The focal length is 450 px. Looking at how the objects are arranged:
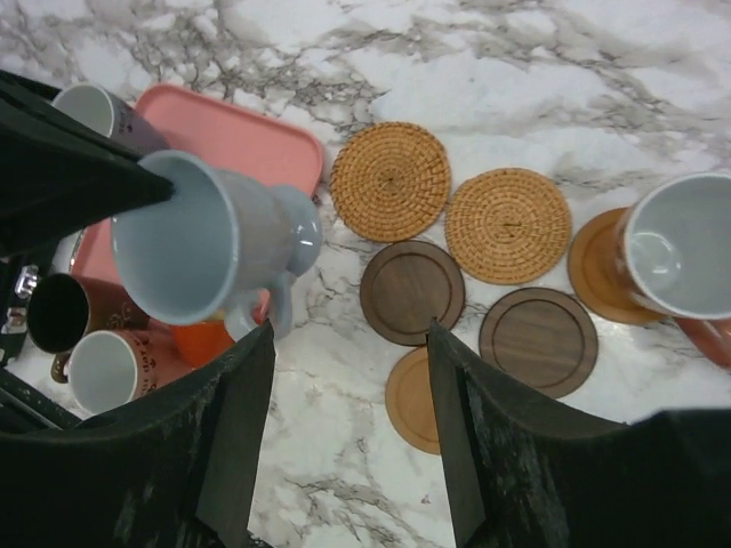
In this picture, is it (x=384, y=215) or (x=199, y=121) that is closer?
(x=384, y=215)

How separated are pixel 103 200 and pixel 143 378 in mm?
181

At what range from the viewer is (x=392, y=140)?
39.5 cm

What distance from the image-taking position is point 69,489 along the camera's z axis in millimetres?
51

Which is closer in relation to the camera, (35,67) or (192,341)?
(192,341)

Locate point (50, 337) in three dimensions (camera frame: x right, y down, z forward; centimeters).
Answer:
(-27.1, 5.2, 37.9)

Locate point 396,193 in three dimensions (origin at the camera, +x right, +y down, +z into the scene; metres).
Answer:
(0.025, -0.072, 0.390)

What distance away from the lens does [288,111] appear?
16.83 inches

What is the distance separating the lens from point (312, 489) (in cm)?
39.7

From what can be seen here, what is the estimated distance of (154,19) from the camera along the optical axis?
47.2 centimetres

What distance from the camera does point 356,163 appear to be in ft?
1.318

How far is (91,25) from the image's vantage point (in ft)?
1.615

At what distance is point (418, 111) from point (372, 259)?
138mm

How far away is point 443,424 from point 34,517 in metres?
0.093

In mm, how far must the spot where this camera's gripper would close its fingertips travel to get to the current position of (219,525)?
69

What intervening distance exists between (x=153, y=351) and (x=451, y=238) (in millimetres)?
263

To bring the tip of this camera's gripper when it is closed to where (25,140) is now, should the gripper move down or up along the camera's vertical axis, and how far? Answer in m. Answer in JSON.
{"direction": "up", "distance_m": 0.073}

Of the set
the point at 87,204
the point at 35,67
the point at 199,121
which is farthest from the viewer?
the point at 35,67

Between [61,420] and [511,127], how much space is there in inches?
21.01

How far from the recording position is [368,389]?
39.1 cm

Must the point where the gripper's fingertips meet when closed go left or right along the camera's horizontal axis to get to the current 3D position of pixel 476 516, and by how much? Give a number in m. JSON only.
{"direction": "right", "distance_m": 0.027}

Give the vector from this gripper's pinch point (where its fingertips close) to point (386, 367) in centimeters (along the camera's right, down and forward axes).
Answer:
(2.2, 5.9, 23.9)

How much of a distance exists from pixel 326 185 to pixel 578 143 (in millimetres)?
217

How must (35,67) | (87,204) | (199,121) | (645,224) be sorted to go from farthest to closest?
(35,67)
(199,121)
(645,224)
(87,204)

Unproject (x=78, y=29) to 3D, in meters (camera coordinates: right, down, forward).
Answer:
(-0.325, -0.277, 0.496)

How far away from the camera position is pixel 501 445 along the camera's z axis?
6.8 cm

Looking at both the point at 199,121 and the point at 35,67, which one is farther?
the point at 35,67
